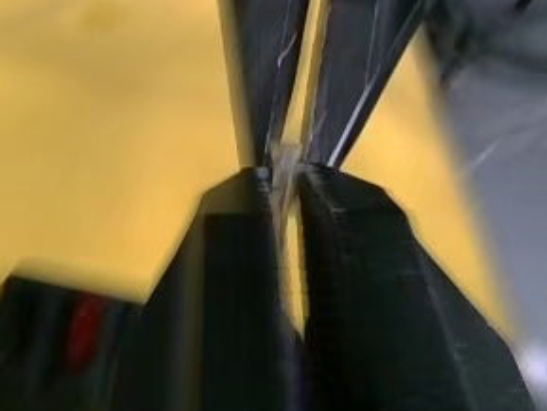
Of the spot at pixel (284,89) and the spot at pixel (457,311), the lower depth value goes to the spot at pixel (457,311).
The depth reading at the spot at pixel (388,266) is 7.2 cm.
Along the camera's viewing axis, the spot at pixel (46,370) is 17.6 cm out.
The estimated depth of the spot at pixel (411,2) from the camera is 10.4 cm.
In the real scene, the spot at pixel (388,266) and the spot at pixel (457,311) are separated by 0.7 cm, point to point.
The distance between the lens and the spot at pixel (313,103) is 10.3 cm.
